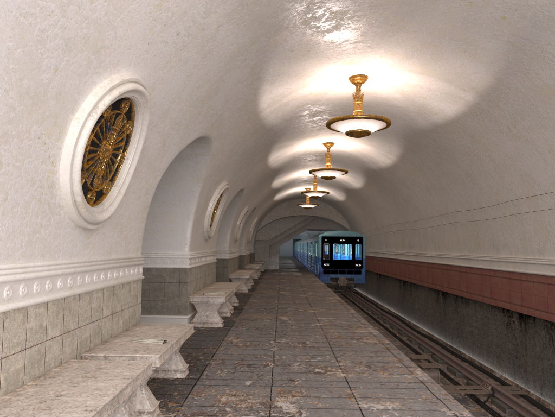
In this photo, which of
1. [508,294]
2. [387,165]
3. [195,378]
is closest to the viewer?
[195,378]

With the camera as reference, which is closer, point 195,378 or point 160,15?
point 160,15

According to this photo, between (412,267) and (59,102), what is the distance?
1337cm

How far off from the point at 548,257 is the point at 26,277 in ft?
23.3

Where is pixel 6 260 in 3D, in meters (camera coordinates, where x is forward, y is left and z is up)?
(2.71, 1.53, -0.29)

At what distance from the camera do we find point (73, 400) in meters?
2.61

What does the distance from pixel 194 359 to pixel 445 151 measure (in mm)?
6323

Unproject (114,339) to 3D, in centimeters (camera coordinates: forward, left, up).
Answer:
(431, 147, -117)

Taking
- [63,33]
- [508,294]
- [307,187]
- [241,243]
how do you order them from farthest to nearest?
[307,187] > [241,243] > [508,294] > [63,33]

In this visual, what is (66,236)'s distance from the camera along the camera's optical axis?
343cm

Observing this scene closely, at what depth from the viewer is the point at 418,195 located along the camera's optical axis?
41.5 ft

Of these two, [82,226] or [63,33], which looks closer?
[63,33]

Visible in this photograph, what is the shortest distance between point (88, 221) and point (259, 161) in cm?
802

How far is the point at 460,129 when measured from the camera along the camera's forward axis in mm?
8178

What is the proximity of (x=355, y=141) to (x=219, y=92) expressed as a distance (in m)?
6.70

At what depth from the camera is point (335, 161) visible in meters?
14.8

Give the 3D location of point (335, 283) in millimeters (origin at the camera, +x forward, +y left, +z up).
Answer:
(23027, -2791, -3570)

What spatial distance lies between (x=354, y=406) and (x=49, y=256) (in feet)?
8.95

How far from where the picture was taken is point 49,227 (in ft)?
10.4

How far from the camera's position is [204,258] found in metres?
9.56

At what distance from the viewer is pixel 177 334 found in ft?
15.1

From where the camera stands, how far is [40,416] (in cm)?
236

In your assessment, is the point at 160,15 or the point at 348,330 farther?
the point at 348,330
